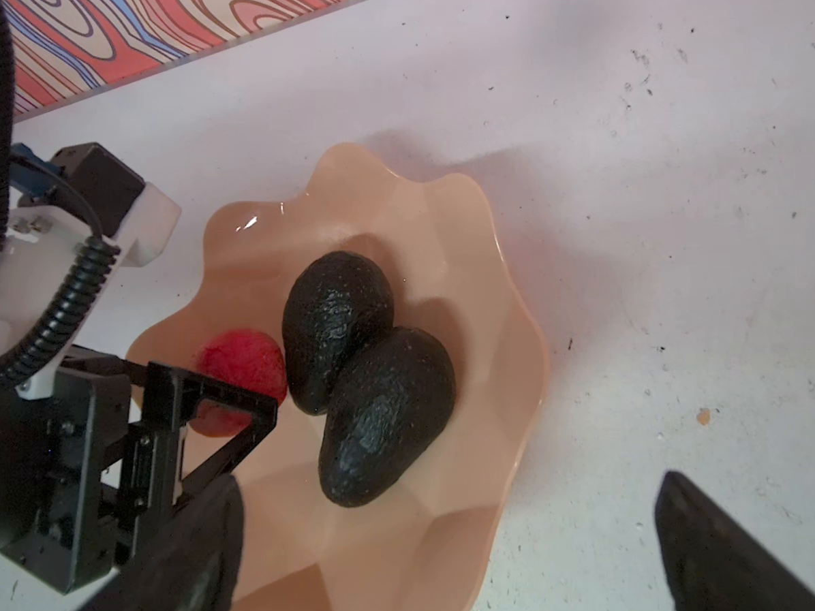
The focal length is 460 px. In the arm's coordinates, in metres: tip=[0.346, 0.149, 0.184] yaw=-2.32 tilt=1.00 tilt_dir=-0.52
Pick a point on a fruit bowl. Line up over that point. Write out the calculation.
Fruit bowl: pixel (379, 569)
Spot straight below the gripper: (551, 497)
Offset right in the image ≈ -0.080 m
Offset up in the image ≈ -0.028 m
Image right, in the arm's axes = (cos(yaw), sin(yaw)) = (cos(-2.32), sin(-2.32)) = (-0.681, -0.732)
Image up, in the arm's axes = (-sin(yaw), cos(yaw)) = (0.732, -0.681)
Move = offset right × image right + offset up × image up = -0.080 × (-0.681, -0.732) + (-0.028) × (0.732, -0.681) = (0.034, 0.078) m
Goal = tip + move = (0.346, 0.149) + (0.034, 0.078) = (0.380, 0.227) m
Distance to move = √(0.034² + 0.078²) = 0.085 m
Already lined up (within 0.02 m)? 0.085 ≥ 0.02, so no
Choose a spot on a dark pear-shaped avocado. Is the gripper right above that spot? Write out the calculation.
Dark pear-shaped avocado: pixel (393, 399)
Spot straight below the gripper: (551, 497)
Offset right in the image ≈ -0.063 m
Offset up in the image ≈ 0.040 m
Image right, in the arm's axes = (cos(yaw), sin(yaw)) = (cos(-2.32), sin(-2.32)) = (-0.681, -0.732)
Image up, in the arm's axes = (-sin(yaw), cos(yaw)) = (0.732, -0.681)
Move = offset right × image right + offset up × image up = -0.063 × (-0.681, -0.732) + 0.040 × (0.732, -0.681) = (0.072, 0.019) m
Goal = tip + move = (0.346, 0.149) + (0.072, 0.019) = (0.418, 0.168) m
Distance to move = √(0.072² + 0.019²) = 0.074 m
Lined up (within 0.02 m)? 0.074 ≥ 0.02, so no
